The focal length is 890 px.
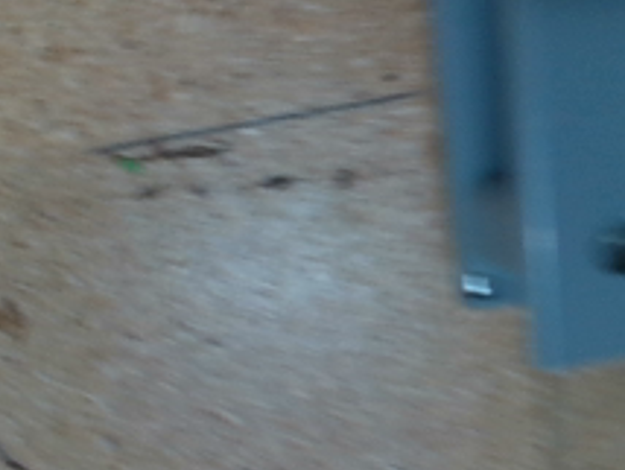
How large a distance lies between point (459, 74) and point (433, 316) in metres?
0.051

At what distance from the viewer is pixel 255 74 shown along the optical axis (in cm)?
16.5

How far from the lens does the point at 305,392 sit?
0.176 meters

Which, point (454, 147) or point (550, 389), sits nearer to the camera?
point (454, 147)

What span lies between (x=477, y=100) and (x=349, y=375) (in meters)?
0.062

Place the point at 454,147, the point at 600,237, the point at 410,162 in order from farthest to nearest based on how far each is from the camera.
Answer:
the point at 410,162, the point at 454,147, the point at 600,237

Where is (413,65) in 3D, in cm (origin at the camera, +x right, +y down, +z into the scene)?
(1.9, -3.1, 16.4)

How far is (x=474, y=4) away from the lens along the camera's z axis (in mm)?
142

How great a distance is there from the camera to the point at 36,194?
0.558 ft

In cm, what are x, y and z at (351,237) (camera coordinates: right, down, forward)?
(0.8, 0.1, 17.0)

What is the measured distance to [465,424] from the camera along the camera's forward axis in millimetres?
177

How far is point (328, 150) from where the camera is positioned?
16.7 centimetres

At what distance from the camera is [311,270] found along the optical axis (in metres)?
0.172

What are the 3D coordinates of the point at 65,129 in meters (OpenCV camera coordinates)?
(-0.046, -0.020, 0.168)

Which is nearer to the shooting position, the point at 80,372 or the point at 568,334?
the point at 568,334

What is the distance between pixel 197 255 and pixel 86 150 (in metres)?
0.029

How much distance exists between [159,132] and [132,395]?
52 mm

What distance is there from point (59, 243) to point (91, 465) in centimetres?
4.5

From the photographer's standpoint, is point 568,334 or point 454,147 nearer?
point 568,334

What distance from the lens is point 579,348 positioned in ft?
0.354

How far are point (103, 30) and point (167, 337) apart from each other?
5.9cm

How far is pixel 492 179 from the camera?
0.476 feet

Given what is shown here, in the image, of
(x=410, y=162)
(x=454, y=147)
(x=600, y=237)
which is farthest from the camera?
(x=410, y=162)
